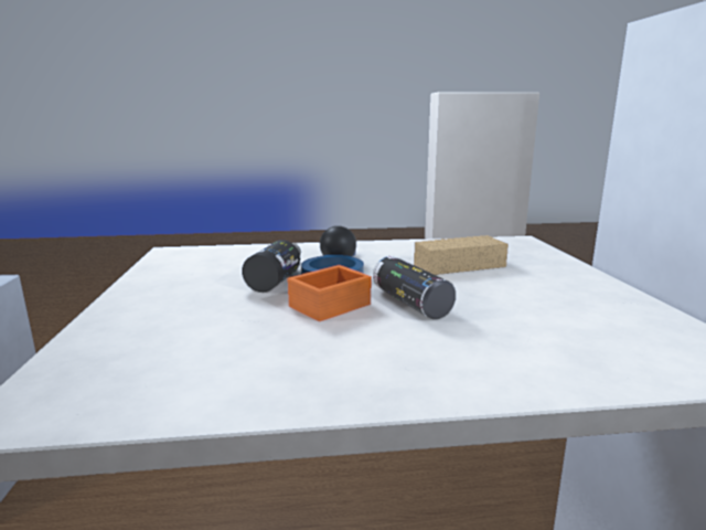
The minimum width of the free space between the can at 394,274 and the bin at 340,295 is 0.025 m.
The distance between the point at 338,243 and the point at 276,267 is 0.155 m.
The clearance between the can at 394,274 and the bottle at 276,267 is 0.130 m.
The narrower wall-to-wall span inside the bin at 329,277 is 0.057 m.
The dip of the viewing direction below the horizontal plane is 17°.
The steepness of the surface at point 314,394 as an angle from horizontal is 0°.
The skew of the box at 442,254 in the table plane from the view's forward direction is 72°.
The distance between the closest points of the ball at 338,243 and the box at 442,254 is 0.100 m.
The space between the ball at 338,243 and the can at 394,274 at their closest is 0.126 m.
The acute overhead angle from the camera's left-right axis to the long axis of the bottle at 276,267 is 75°.
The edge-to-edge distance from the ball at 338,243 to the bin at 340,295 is 0.118 m.
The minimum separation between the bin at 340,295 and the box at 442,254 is 0.159 m.
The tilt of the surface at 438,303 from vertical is 0°.
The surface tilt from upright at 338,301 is 0°.
